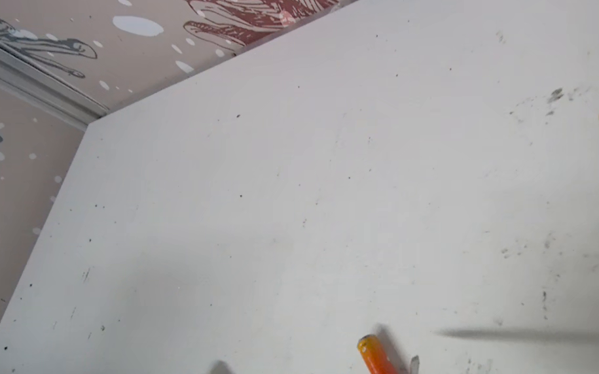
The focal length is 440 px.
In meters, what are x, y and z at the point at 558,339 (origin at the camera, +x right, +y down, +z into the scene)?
(0.094, 0.052, 0.140)

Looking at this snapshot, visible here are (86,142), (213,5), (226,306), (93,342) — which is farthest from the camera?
(86,142)

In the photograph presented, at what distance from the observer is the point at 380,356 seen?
0.190 meters

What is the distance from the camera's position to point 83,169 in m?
0.698

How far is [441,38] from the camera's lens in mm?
262

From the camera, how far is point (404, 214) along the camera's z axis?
0.735 ft

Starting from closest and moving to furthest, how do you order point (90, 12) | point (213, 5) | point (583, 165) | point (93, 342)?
point (583, 165)
point (93, 342)
point (213, 5)
point (90, 12)

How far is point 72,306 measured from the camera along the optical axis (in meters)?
0.515

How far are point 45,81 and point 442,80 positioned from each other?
681 mm

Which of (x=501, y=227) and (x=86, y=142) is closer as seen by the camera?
(x=501, y=227)

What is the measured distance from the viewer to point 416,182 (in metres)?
0.228

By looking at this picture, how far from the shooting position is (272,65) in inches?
16.19

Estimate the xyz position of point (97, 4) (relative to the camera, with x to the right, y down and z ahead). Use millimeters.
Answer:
(-203, -178, 583)

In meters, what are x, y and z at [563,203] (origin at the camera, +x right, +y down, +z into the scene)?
(0.107, 0.005, 0.160)

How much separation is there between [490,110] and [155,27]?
17.82 inches

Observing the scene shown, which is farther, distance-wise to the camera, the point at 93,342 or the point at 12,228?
the point at 12,228

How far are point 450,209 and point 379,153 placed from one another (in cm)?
6.8

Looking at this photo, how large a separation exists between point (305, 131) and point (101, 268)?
284 mm

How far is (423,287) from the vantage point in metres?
0.195

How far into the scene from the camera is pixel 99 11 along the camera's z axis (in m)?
0.592

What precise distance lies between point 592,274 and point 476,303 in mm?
48

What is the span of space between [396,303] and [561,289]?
0.079m

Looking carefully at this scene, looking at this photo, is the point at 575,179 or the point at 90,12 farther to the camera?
the point at 90,12
